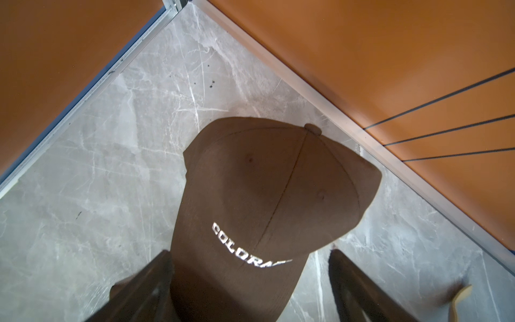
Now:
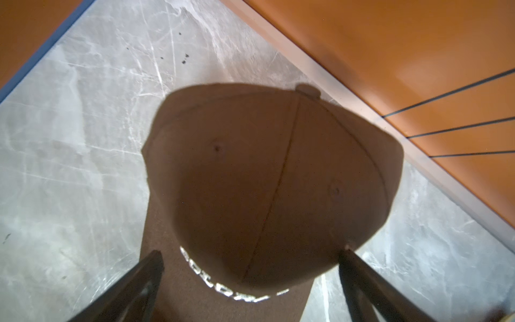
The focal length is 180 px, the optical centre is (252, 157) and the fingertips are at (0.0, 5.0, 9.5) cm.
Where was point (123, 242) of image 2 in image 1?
[163, 221]
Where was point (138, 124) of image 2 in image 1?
[176, 132]
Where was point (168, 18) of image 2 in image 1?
[200, 54]
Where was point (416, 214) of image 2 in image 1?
[390, 205]
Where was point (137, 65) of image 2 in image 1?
[176, 88]
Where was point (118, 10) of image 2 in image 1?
[163, 48]
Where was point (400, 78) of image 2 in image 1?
[372, 101]
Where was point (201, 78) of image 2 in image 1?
[224, 98]
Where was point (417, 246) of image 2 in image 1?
[391, 230]
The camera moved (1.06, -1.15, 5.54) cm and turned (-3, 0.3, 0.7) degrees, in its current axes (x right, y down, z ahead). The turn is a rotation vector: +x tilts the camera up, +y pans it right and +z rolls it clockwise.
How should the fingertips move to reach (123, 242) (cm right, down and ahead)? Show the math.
Same point in image 1: (163, 221)
Lens distortion: small
With the camera's turn undone = (163, 221) rotated by (3, -0.3, -0.7) degrees = (164, 212)
Parallax in x = 164 - 123 = 41 px
Pixels from centre = 164 - 252 = -88 px
Depth = (focal length × move right - pixels from centre × move ahead) / parallax = (180 × 1.06 - (-88) × 5.54) / 41 = (190.8 - (-487.52)) / 41 = 678.32 / 41 = 16.5 cm
Right of the camera ≈ -11.7 cm
Down from the camera ≈ 7.4 cm
From the fingertips = (right, down, depth) - fingertips = (-11.7, 7.4, 16.5) - (0.0, 5.0, 9.5) = (-11.7, 2.4, 7.0) cm
Between the fingers? no
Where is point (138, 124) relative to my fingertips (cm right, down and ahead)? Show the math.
Same point in image 1: (176, 132)
Lens distortion: small
With the camera's turn undone = (176, 132) rotated by (3, -0.3, -0.7) degrees = (174, 123)
Parallax in x = 174 - 138 = 36 px
Pixels from centre = 174 - 252 = -78 px
Depth = (focal length × move right - pixels from centre × move ahead) / parallax = (180 × 1.06 - (-78) × 5.54) / 36 = (190.8 - (-432.12)) / 36 = 622.92 / 36 = 17.3 cm
Right of the camera ≈ -10.9 cm
Down from the camera ≈ -2.9 cm
From the fingertips = (right, down, depth) - fingertips = (-10.9, -2.9, 17.3) - (0.0, 5.0, 9.5) = (-10.9, -7.9, 7.8) cm
Between the fingers? no
